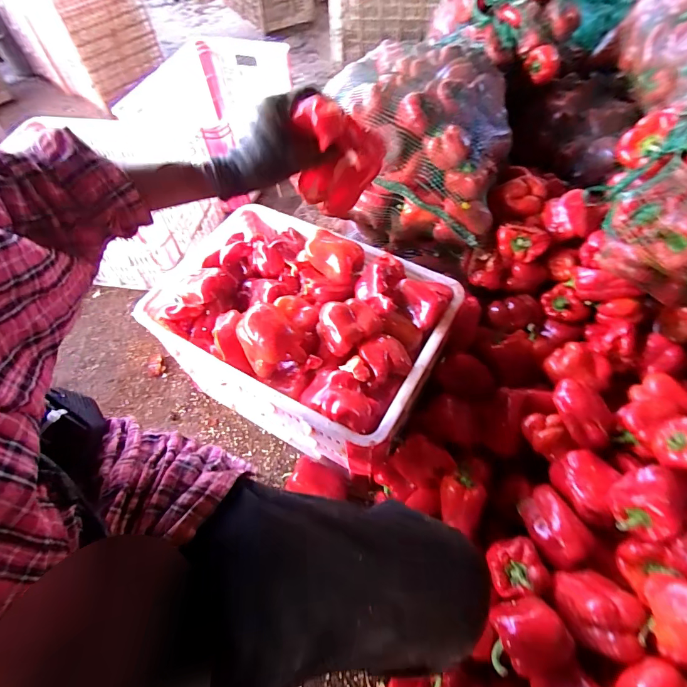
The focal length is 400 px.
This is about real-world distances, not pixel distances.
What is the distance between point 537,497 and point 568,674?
0.225 metres

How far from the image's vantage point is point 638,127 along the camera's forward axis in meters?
0.711

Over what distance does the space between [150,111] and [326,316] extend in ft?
3.345

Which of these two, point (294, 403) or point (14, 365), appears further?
point (294, 403)

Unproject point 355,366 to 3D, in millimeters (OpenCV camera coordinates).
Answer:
(19, 36, 626)

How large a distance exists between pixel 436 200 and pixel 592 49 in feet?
3.273

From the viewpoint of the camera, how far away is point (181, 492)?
0.393 m

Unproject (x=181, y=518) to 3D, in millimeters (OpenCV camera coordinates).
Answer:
(-149, 160, 367)

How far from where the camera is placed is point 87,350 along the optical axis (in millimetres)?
1062

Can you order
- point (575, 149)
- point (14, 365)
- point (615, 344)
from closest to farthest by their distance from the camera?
point (14, 365) → point (615, 344) → point (575, 149)

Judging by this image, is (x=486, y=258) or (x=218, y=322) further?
(x=486, y=258)

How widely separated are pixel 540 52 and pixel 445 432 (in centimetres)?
103.4

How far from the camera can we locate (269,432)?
0.891m

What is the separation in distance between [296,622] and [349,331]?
0.397 metres

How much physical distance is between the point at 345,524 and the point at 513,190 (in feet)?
2.567

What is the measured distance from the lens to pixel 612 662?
20.62 inches

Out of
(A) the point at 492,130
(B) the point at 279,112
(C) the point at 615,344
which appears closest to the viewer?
(B) the point at 279,112

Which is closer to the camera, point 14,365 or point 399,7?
point 14,365

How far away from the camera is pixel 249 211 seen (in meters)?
0.869

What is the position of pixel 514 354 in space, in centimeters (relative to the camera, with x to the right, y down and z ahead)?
(35.0, 2.2, 81.7)

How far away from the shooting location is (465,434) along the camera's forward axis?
73.1 cm

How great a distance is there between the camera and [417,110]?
30.82 inches

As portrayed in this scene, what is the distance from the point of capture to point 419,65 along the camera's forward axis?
0.874 m
